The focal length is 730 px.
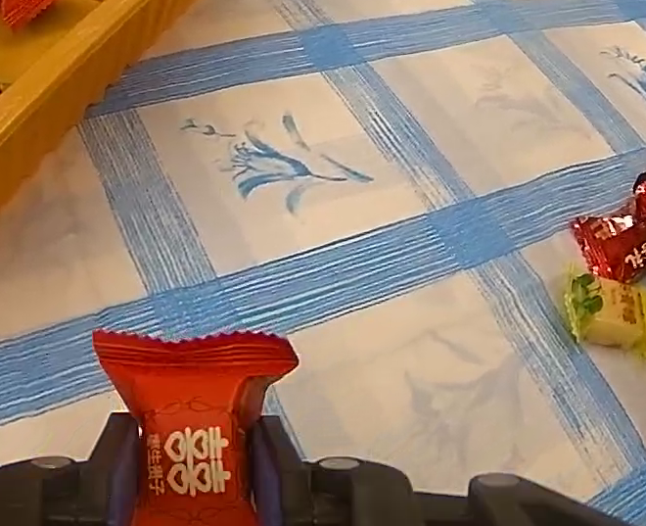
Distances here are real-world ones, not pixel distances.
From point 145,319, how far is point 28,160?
71 millimetres

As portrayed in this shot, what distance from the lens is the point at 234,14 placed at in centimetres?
33.2

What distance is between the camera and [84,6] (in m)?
0.317

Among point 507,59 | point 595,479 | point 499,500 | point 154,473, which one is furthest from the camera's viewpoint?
point 507,59

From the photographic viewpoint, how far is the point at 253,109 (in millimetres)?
293

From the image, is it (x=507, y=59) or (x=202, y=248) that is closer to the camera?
(x=202, y=248)

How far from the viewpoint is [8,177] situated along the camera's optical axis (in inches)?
8.92

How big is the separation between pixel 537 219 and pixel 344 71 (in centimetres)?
10.8

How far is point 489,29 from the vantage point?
363mm

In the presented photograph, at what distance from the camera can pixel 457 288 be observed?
0.257 metres

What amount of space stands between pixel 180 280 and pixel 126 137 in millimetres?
70

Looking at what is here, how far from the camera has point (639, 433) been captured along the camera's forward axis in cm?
23.5

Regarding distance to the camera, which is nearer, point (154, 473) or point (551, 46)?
point (154, 473)

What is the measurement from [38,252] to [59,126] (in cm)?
4.8

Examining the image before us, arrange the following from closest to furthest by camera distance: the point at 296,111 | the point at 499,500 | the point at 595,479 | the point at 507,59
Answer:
the point at 499,500
the point at 595,479
the point at 296,111
the point at 507,59

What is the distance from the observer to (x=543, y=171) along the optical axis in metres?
0.303

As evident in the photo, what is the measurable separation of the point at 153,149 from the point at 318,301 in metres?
0.088

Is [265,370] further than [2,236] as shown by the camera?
No

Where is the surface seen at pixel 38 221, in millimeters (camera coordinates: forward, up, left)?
(241, 14, 99)

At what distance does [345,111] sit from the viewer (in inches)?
11.90

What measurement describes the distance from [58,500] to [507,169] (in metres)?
0.248

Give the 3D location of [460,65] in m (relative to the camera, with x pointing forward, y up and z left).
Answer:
(0.338, 0.093, -0.068)

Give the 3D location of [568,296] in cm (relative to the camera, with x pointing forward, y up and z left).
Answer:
(25.3, -1.2, -8.9)
